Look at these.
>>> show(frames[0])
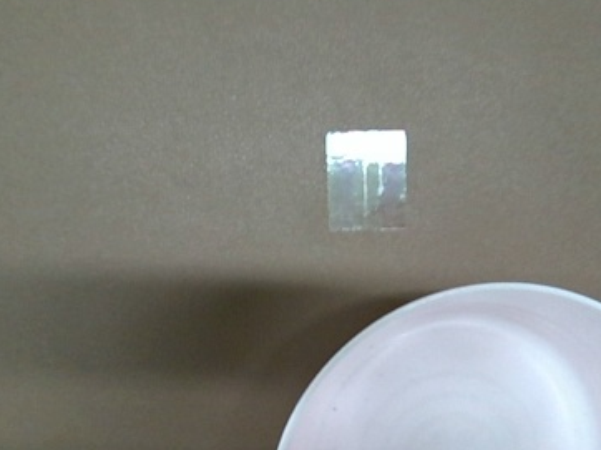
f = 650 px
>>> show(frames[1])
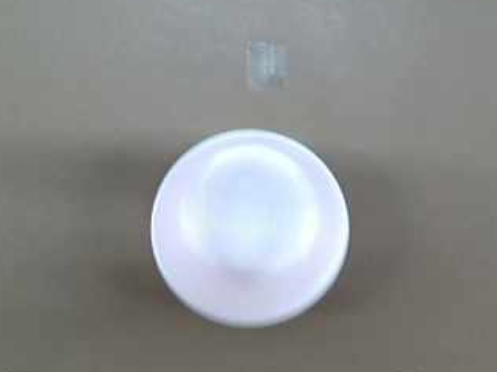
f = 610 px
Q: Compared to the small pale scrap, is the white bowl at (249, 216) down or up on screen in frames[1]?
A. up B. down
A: B
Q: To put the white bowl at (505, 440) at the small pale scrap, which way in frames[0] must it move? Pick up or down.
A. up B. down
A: A
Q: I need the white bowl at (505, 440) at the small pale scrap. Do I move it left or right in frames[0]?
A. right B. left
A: B
